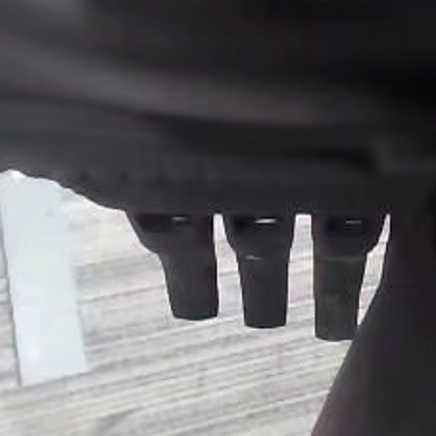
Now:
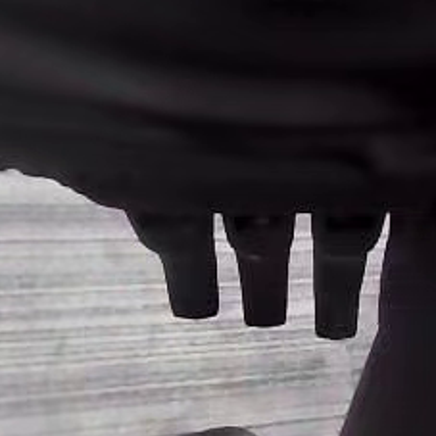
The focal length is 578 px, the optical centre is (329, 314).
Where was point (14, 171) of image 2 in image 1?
moved
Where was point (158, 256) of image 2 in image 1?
on the gripper
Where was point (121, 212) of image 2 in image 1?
on the gripper
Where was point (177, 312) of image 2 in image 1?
on the gripper
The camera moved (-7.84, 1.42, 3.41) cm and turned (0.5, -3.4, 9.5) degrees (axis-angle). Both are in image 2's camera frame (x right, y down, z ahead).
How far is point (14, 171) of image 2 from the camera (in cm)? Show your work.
In image 1: it moved, so can't triangulate
Estimated depth ≈ 5.3 cm
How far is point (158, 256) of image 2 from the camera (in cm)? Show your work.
In image 1: it moves with the camera, so can't triangulate
Estimated depth ≈ 5.9 cm
